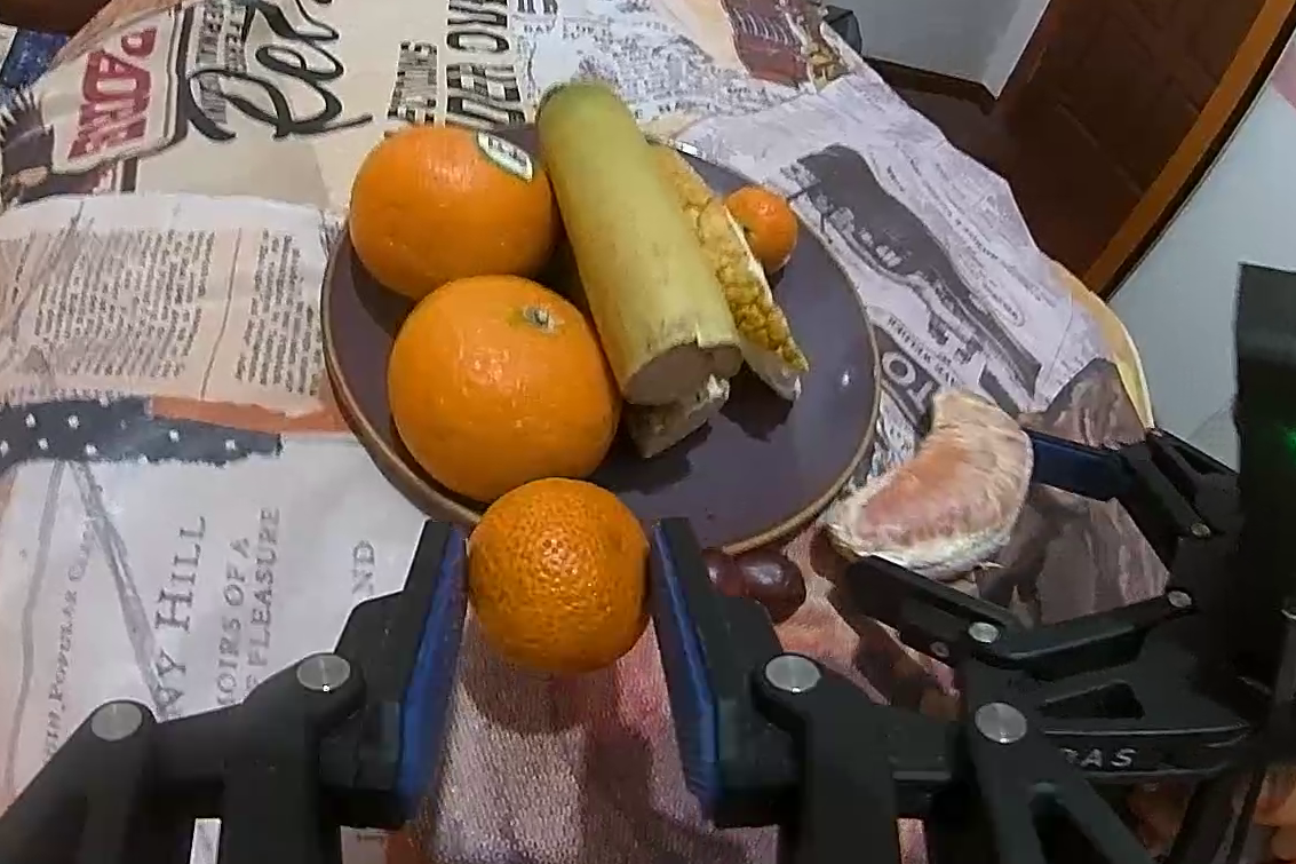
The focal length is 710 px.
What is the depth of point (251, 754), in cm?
6.1
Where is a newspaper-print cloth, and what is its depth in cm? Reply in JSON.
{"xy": [24, 358], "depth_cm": 17.8}
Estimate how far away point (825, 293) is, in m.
0.26
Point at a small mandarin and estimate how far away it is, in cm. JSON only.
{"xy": [558, 576], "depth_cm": 11.5}
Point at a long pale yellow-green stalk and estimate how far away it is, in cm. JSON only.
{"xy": [636, 244], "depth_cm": 17.5}
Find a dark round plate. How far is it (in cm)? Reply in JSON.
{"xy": [802, 427], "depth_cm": 22.7}
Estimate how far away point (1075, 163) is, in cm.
166.6
